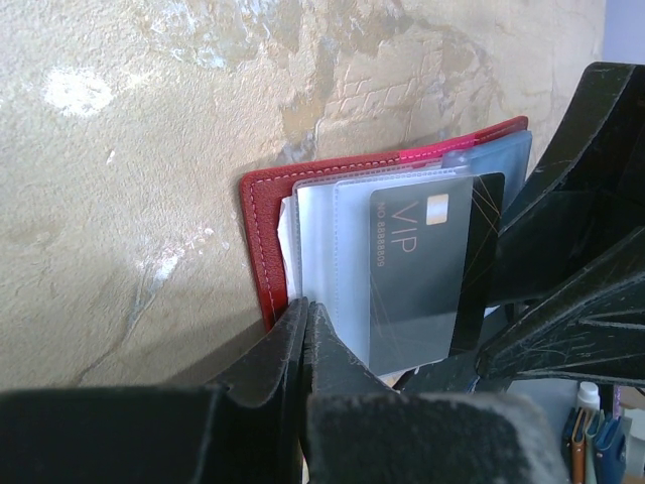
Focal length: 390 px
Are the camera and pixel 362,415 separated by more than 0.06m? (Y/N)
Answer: N.
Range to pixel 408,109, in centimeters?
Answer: 19.3cm.
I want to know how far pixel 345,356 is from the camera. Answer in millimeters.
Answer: 93mm.
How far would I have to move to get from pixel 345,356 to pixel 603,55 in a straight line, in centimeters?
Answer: 61.4cm.
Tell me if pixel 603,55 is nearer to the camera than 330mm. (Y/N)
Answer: N.
